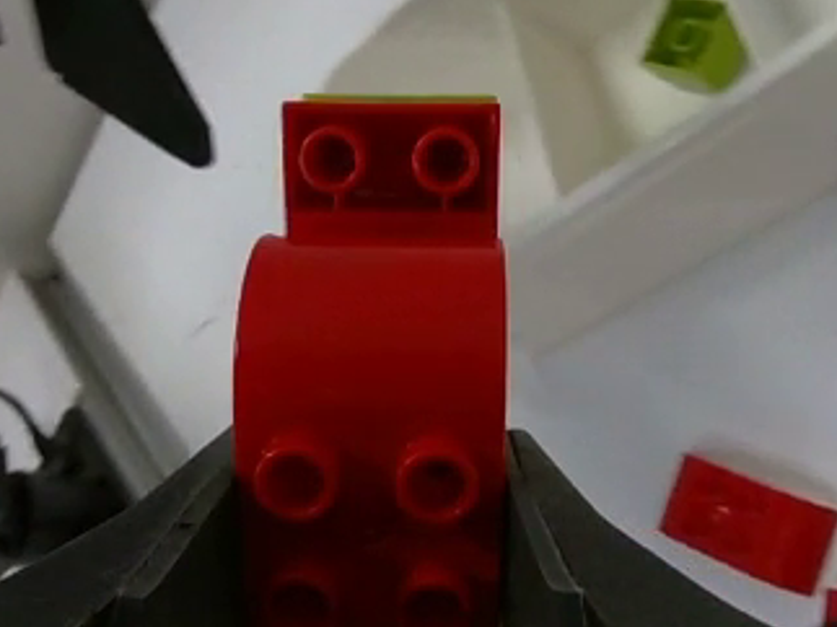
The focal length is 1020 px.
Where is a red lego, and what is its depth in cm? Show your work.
Position in the image: (773, 535)
Edge pixels: (670, 495), (824, 554)
Apparent span = sqrt((824 - 670)^2 + (554 - 495)^2) = 165 px
True span ≈ 5.7 cm
Distance = focal length * true span / apparent span = 1020 * 5.7 / 165 = 35.2 cm
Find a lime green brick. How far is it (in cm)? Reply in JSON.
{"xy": [698, 50], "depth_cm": 40.3}
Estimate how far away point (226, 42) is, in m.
0.720
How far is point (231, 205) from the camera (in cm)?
66.6
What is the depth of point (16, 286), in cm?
86.2
